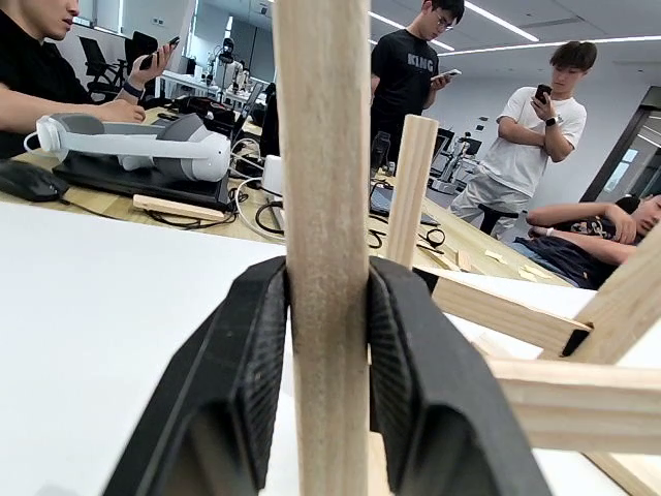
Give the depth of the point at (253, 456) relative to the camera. 0.060 meters
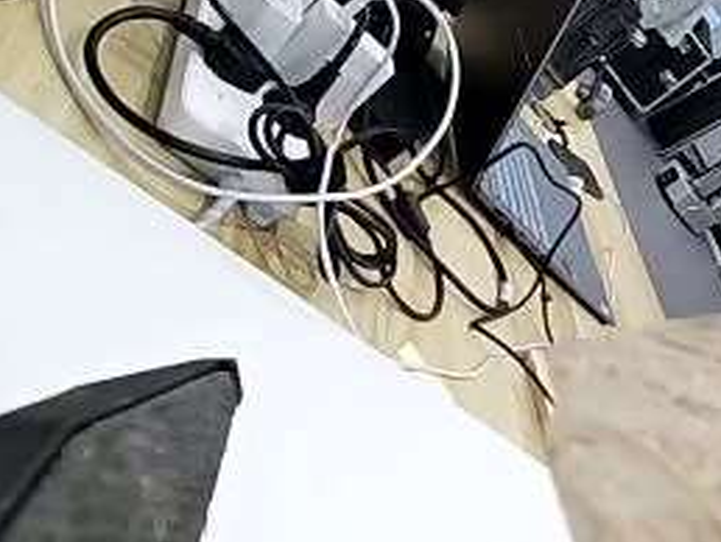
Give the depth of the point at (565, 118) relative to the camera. 1.413 meters
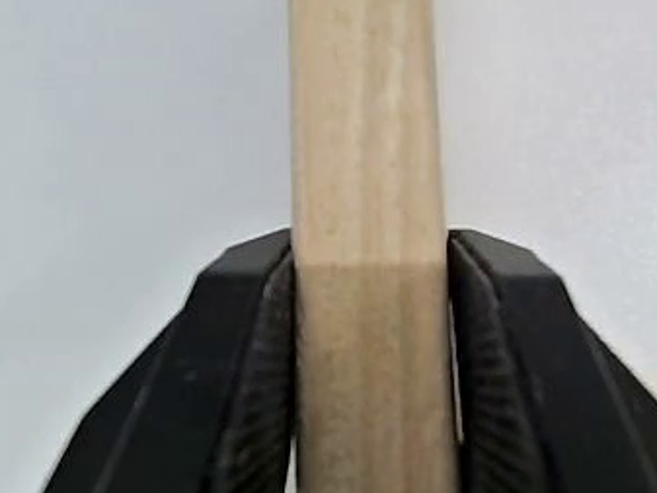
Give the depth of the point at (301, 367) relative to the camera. 0.080 meters
